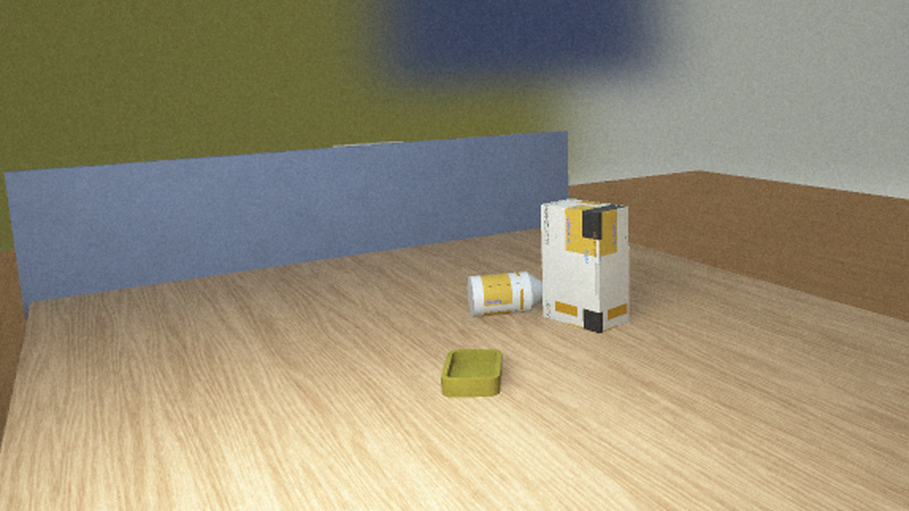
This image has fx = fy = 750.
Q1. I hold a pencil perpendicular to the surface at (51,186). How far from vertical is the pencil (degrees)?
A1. approx. 90°

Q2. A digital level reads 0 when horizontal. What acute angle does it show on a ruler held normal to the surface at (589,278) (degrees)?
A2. approx. 0°

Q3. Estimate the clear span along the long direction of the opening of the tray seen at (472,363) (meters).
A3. approx. 0.082m

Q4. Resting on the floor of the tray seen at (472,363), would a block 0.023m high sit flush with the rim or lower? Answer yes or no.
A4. no

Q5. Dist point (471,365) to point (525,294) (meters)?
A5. approx. 0.213m

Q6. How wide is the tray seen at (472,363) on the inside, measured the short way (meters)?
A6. approx. 0.055m

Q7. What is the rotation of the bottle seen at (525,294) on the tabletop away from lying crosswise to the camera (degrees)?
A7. approx. 8°

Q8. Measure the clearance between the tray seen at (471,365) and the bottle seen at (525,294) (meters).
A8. approx. 0.164m

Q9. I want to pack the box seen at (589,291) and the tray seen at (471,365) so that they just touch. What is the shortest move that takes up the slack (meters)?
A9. approx. 0.173m

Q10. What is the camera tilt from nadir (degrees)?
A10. approx. 76°

